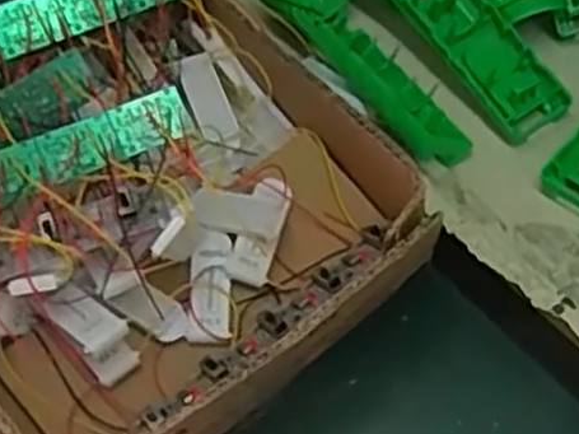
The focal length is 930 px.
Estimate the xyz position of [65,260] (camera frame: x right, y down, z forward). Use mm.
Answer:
(-96, 19, 417)

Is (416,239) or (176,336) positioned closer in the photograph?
(416,239)

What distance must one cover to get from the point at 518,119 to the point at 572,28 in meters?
0.073

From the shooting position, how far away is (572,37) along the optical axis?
1.690 feet

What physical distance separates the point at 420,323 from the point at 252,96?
0.503ft

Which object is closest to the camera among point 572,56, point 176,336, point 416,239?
point 416,239

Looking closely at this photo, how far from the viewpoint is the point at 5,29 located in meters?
0.469

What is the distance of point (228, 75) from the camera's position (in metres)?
0.515

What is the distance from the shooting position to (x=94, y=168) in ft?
1.443

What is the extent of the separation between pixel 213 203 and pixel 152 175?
48mm

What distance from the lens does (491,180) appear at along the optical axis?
477 mm

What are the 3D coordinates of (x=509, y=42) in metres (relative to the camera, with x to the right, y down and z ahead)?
(0.119, -0.094, 0.499)

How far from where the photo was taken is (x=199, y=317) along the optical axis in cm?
44.8

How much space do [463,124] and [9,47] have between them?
22.8 centimetres

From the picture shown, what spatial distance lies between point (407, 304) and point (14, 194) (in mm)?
192

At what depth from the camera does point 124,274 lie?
1.408ft

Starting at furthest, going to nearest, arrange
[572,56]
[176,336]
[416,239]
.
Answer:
[572,56]
[176,336]
[416,239]

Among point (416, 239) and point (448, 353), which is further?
point (448, 353)

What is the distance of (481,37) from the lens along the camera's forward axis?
50.7cm

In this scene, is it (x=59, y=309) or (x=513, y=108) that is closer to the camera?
(x=59, y=309)

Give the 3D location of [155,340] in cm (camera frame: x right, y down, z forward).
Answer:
(-6.2, 5.8, 44.4)

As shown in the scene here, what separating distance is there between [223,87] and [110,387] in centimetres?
17.3

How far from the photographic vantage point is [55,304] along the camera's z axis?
432 millimetres
